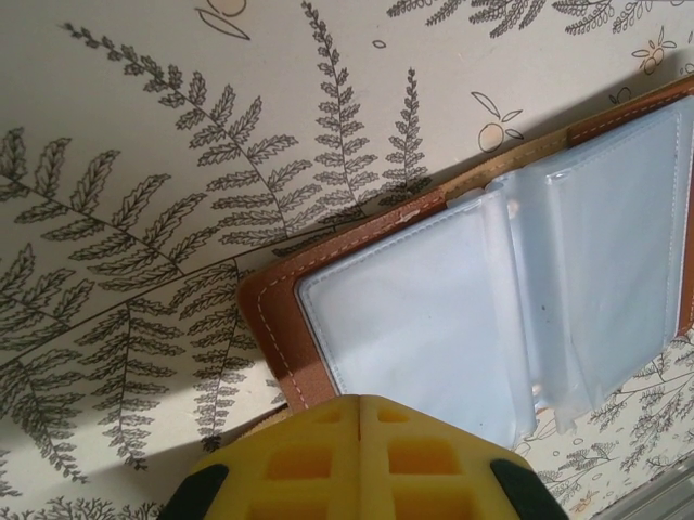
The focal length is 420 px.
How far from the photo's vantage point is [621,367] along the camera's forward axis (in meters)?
0.156

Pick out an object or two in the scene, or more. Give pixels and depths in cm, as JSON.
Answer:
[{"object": "flowered table", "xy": [130, 130], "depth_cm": 8.1}, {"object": "card holder", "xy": [477, 293], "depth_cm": 11.9}]

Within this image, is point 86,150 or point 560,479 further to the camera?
point 560,479

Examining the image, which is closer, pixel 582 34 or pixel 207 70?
pixel 207 70

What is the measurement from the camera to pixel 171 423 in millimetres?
104

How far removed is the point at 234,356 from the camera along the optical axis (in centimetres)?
10.5

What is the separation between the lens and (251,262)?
0.099m

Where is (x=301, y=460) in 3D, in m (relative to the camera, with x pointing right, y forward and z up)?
(-0.008, 0.072, -0.034)

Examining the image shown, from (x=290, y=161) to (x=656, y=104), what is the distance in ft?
0.364

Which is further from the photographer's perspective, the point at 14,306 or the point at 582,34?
the point at 582,34

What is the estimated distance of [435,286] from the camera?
0.113 metres

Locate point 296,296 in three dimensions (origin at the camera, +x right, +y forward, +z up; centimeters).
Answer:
(-1.3, 9.9, -0.8)

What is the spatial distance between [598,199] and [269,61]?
9.9 cm

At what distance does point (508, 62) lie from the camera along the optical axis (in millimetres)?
110

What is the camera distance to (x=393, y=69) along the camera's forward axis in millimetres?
98

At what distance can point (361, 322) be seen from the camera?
0.108 meters
